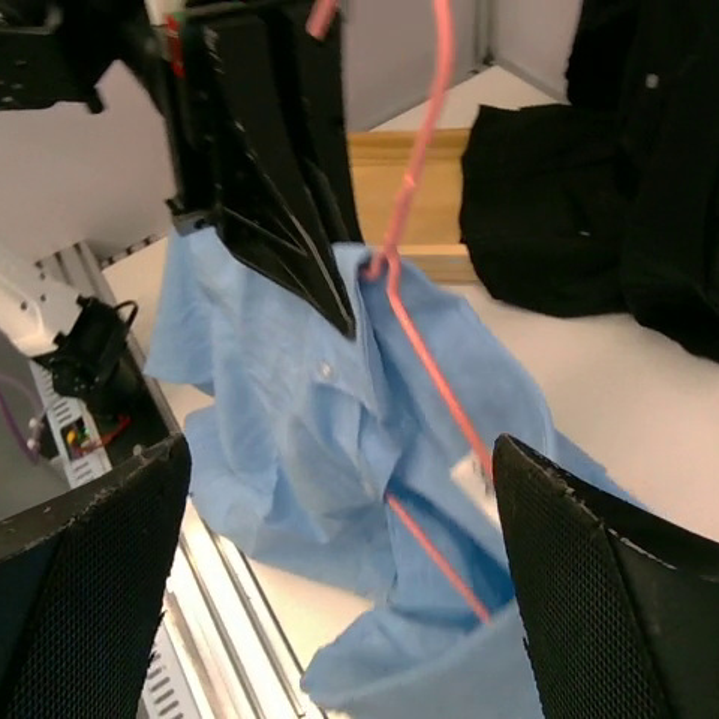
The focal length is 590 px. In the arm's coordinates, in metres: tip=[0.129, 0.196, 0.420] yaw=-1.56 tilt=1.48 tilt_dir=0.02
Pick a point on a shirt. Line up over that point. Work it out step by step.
Shirt: pixel (279, 435)
Spot straight below the gripper: (409, 667)
Offset right in the image ~ -0.061 m
Offset up in the image ~ 0.098 m
Image right, in the arm's axes = (cos(yaw), sin(yaw)) = (cos(-1.56), sin(-1.56)) = (0.011, -1.000)
Image up, in the arm's axes = (-sin(yaw), cos(yaw)) = (1.000, 0.011)
Move = offset right * image right + offset up * image up = -0.061 * (0.011, -1.000) + 0.098 * (1.000, 0.011) = (0.097, 0.062) m
Goal = tip + move = (0.129, 0.196) + (0.097, 0.062) = (0.226, 0.258) m
Length of the move = sqrt(0.097**2 + 0.062**2) = 0.115 m
Already lined up (within 0.02 m)? 0.115 >= 0.02, so no
